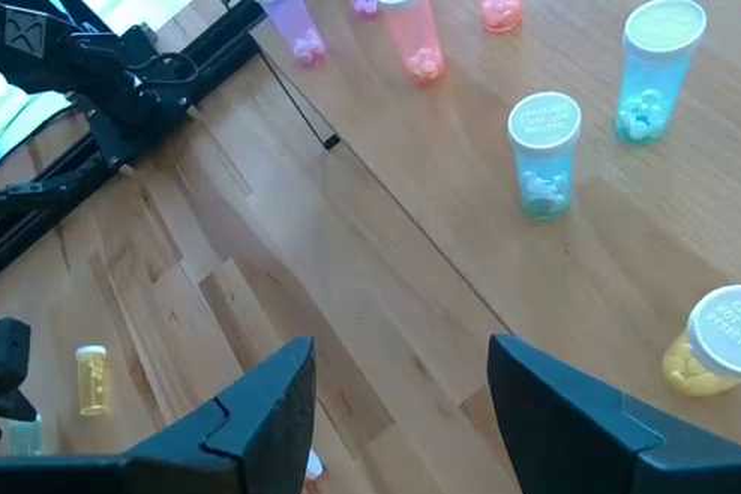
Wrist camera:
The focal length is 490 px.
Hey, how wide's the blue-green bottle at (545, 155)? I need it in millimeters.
Probably around 22 millimeters.
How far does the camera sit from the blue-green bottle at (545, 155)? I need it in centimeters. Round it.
Approximately 18 centimeters.
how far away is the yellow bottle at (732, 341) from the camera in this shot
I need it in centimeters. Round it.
It's about 14 centimeters away.
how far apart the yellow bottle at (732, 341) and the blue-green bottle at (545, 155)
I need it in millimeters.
It comes to 87 millimeters.
